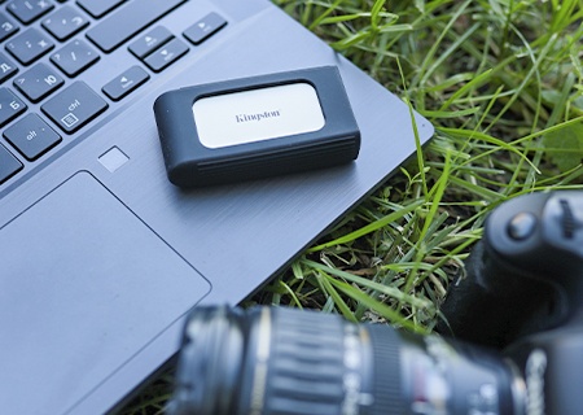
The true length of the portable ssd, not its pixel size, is 70 millimeters.
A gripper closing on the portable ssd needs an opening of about 35 millimeters.
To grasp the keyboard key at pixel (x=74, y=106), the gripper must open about 16 millimeters.
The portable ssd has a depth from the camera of 464 millimeters.
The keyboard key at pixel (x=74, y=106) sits 474 millimeters from the camera.
